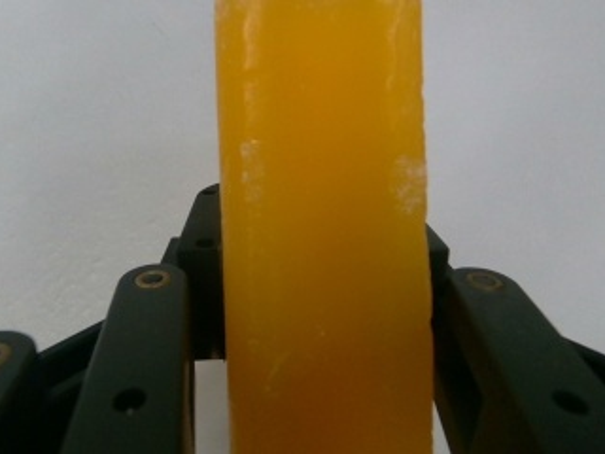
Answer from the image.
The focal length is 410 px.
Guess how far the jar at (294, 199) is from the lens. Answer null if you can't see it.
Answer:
null
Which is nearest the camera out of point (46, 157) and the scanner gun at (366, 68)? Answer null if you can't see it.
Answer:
null
